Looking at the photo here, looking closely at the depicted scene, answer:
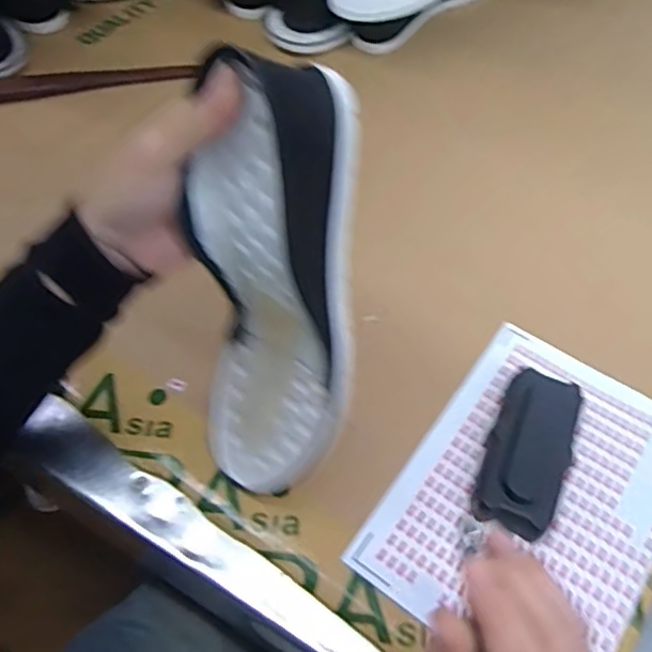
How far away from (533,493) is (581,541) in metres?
0.044

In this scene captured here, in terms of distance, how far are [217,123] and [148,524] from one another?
0.839ft

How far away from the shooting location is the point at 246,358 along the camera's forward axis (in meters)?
0.386

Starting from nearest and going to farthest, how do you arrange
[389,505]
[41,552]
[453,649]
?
[453,649], [389,505], [41,552]

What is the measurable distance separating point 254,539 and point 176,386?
0.119 meters

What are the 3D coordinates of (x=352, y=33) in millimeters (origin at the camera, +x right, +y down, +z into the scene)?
(27, -305, 655)

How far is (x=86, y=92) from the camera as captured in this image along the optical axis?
0.604 m

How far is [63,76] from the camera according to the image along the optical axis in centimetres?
59.8

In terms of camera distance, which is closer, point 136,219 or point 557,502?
point 136,219

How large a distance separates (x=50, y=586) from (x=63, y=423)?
83.2 cm

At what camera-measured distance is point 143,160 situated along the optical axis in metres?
0.285

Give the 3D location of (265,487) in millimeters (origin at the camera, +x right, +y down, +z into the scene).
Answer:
(-36, 96, 373)

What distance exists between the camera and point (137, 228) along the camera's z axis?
1.018 ft

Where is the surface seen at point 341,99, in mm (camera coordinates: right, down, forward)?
(7, -102, 284)

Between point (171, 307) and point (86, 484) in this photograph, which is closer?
point (86, 484)

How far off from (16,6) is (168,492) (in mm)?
490

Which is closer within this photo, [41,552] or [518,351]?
[518,351]

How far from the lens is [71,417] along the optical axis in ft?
1.424

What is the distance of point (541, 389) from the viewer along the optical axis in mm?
411

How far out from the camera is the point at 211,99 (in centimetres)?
27.0

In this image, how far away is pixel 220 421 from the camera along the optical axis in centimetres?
39.7

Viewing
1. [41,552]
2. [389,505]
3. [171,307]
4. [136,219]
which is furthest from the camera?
[41,552]

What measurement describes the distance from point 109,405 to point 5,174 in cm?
32.5
